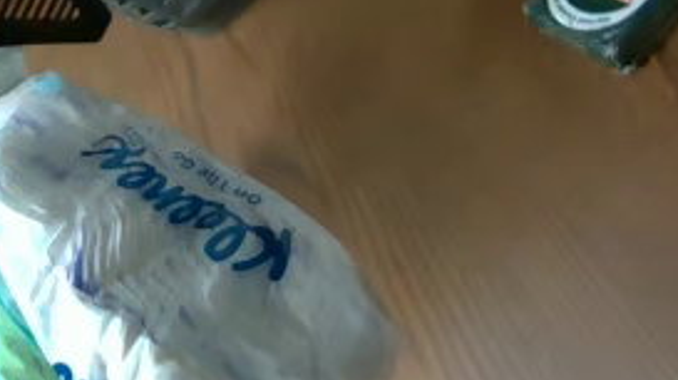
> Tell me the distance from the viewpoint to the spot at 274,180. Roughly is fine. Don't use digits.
five hundred eighty-two millimetres
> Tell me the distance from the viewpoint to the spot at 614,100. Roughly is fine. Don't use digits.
four hundred forty-three millimetres
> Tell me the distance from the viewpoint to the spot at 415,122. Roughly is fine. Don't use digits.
five hundred nineteen millimetres
